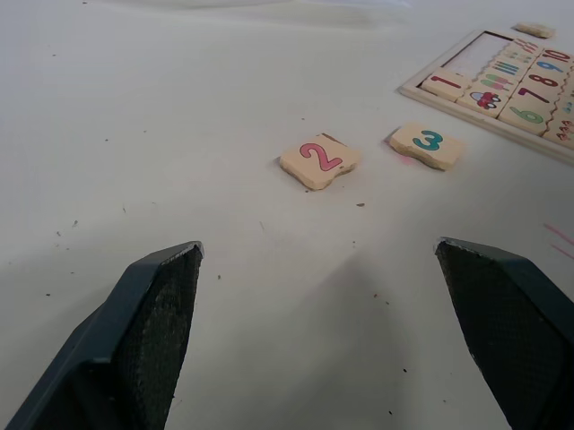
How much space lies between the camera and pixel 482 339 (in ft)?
0.27

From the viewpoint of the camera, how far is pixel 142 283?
2.70 inches

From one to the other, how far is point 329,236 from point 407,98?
0.14m

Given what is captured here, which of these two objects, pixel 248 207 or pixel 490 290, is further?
pixel 248 207

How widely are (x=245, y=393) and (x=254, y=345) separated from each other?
0.01 meters

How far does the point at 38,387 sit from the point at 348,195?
132 millimetres

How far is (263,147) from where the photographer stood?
0.18 meters

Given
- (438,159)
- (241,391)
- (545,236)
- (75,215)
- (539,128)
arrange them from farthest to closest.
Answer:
(539,128), (438,159), (545,236), (75,215), (241,391)

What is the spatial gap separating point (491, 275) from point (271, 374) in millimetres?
65

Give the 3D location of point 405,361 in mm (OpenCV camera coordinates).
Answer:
(37, 46, 110)

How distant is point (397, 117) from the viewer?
8.52 inches

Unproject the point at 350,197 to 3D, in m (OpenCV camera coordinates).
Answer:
(0.028, -0.008, 0.161)

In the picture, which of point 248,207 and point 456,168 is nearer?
point 248,207

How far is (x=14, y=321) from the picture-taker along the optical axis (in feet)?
0.34

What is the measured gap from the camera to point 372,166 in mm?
179

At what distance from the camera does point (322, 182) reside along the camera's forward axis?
6.26 inches

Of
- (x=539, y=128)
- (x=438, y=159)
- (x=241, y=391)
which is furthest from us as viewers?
(x=539, y=128)

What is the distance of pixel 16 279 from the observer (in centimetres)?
11.4

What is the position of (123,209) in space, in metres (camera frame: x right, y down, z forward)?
(-0.065, -0.002, 0.140)

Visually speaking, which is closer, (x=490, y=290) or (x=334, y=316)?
(x=490, y=290)

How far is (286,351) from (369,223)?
0.07 m

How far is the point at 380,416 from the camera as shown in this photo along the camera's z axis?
0.322 ft

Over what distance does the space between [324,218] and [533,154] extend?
14.4 centimetres
